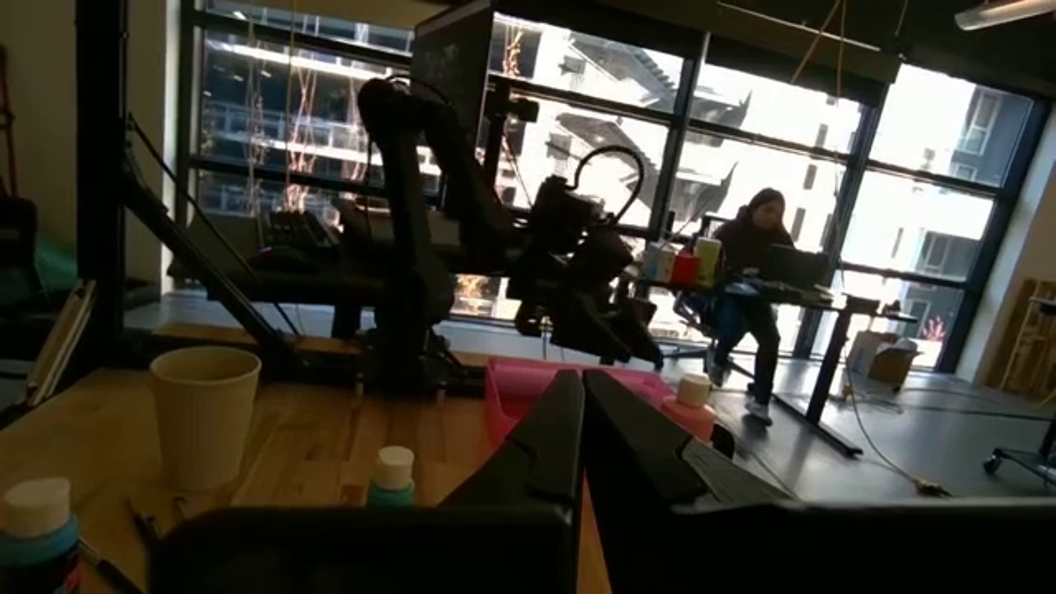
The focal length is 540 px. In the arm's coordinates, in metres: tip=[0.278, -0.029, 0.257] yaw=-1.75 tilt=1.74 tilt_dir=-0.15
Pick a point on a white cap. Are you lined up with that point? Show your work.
White cap: pixel (38, 497)
Spot straight below the gripper: below the image
Offset right in the image ≈ -0.258 m
Offset up in the image ≈ 0.160 m
Image right, in the arm's axes = (cos(yaw), sin(yaw)) = (cos(-1.75), sin(-1.75)) = (-0.178, -0.984)
Image up, in the arm's axes = (-sin(yaw), cos(yaw)) = (0.984, -0.178)
Move = offset right × image right + offset up × image up = -0.258 × (-0.178, -0.984) + 0.160 × (0.984, -0.178) = (0.203, 0.225) m
Goal = tip + move = (0.278, -0.029) + (0.203, 0.225) = (0.481, 0.196) m
Distance to move = √(0.203² + 0.225²) = 0.303 m
Lined up (within 0.02 m)? 0.303 ≥ 0.02, so no
